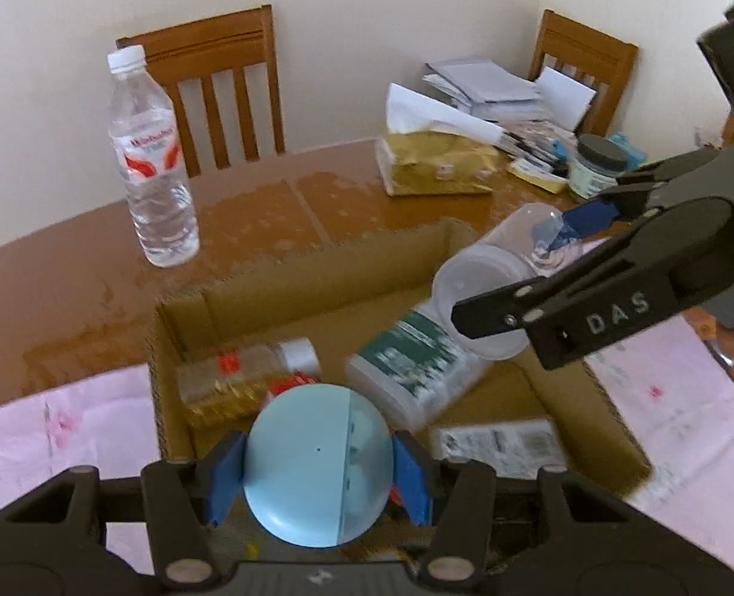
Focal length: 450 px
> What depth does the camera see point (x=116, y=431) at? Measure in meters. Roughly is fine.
Around 0.29 m.
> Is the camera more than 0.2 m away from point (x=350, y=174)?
yes
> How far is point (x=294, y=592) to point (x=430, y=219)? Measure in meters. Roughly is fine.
I get 0.46 m.
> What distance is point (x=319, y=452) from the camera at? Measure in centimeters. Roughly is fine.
Around 13 cm.
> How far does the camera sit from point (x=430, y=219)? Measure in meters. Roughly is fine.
Maybe 0.49 m.
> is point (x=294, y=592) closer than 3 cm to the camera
no
